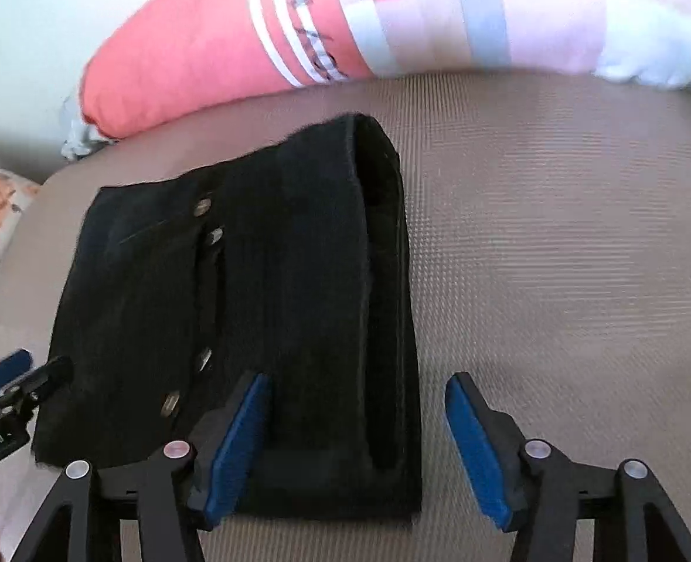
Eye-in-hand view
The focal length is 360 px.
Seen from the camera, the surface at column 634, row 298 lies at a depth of 13.5 cm.
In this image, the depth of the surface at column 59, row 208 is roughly 36.7 cm.
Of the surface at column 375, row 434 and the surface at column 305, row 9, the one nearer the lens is the surface at column 375, row 434.
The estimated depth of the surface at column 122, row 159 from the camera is 35.5 cm.
